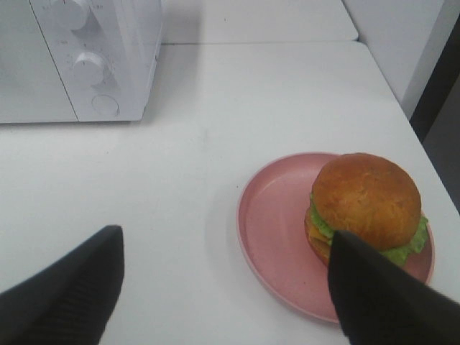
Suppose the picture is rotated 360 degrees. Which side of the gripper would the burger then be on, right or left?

right

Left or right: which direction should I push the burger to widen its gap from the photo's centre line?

right

